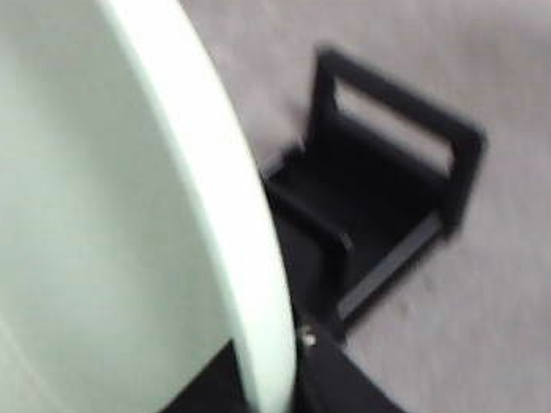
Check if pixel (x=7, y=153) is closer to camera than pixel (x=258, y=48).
yes

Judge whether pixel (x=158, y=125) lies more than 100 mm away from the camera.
no

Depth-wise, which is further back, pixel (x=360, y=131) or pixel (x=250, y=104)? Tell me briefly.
I think pixel (x=250, y=104).

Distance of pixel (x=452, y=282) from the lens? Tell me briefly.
It's about 429 mm away.

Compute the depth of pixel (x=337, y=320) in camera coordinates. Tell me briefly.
About 381 mm.

